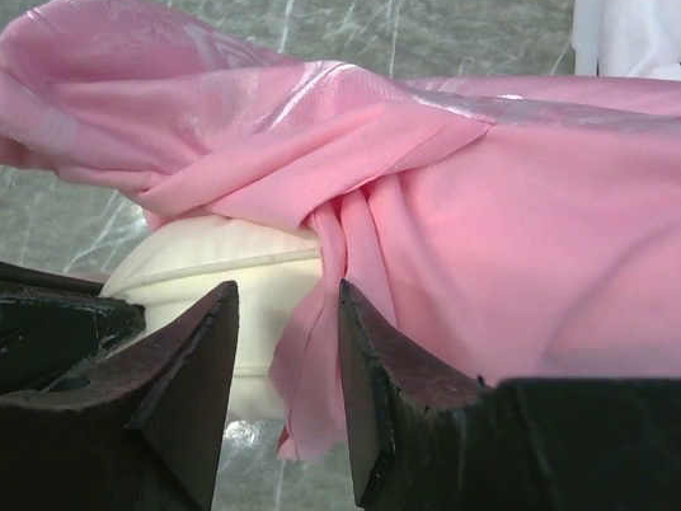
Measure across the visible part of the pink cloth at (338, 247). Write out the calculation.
Physical size ≈ 14.0 cm
Edge pixels: (303, 457), (368, 71)
Size in the image = √((368 − 303)² + (457 − 71)²) = 391 px
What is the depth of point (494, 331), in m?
0.156
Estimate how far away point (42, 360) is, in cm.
17.3
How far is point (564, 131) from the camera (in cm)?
16.1
